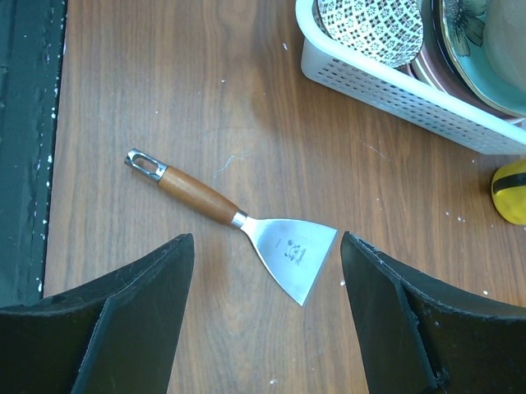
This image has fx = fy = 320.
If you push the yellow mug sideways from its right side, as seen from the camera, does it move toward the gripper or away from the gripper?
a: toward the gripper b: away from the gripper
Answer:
a
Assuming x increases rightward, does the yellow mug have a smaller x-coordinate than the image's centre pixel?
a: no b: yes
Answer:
a
